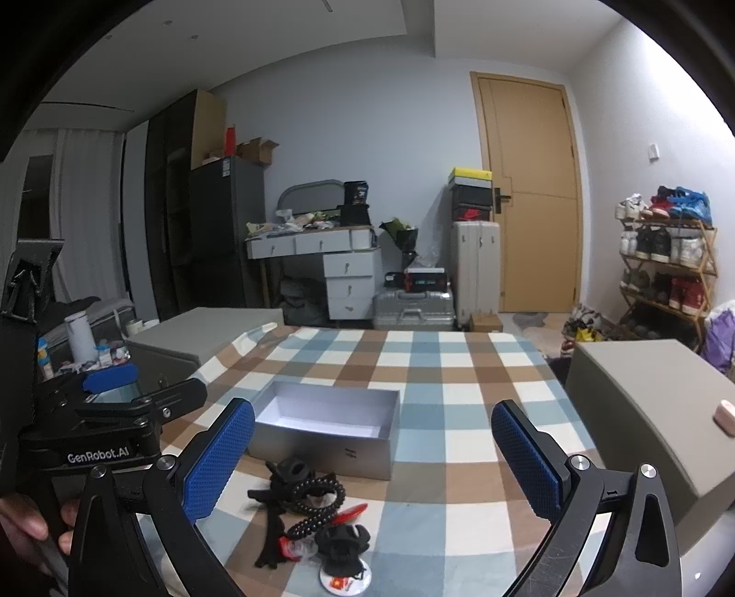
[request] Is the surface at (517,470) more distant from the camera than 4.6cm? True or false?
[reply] True
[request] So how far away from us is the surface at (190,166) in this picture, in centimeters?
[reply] 179.7cm
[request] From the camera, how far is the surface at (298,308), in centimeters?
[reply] 211.6cm
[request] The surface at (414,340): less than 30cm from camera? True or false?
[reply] False
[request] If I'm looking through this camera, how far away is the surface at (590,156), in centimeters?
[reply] 154.3cm
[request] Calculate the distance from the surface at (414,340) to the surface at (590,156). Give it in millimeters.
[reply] 2381mm
